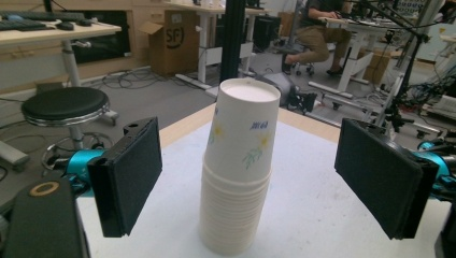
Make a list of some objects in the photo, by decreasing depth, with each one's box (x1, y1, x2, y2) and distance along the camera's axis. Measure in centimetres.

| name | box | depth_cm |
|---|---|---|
| brown cardboard box | [277, 12, 295, 37] | 456.9 |
| brown cardboard box | [358, 48, 390, 85] | 290.2 |
| white desk | [309, 18, 386, 98] | 241.0 |
| brown cardboard box | [139, 10, 199, 76] | 236.7 |
| white desk | [167, 2, 269, 84] | 216.1 |
| white desk | [0, 24, 122, 88] | 140.9 |
| black keyboard | [0, 11, 85, 22] | 131.9 |
| black keyboard | [0, 19, 46, 31] | 109.9 |
| black round stool | [22, 87, 112, 169] | 94.4 |
| white desk | [77, 105, 450, 258] | 33.7 |
| white paper cup | [204, 78, 281, 183] | 19.5 |

